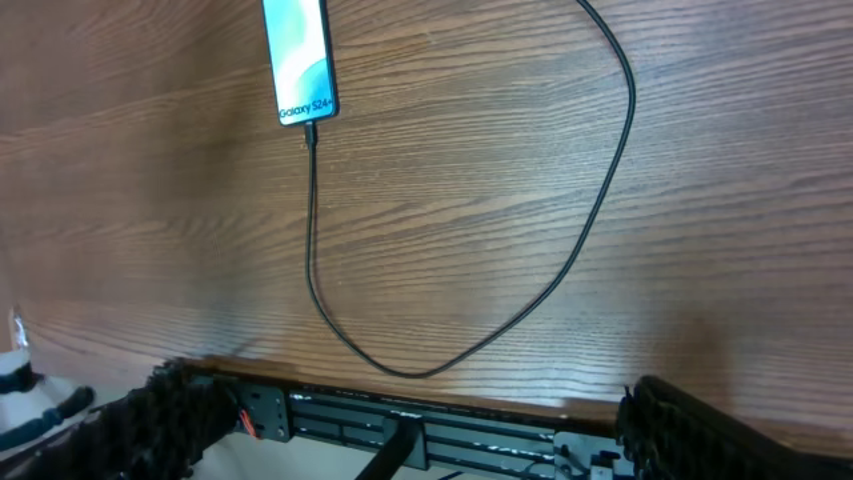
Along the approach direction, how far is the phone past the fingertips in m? 0.413 m
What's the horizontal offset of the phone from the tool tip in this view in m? left: 0.131 m
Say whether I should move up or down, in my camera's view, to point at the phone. up
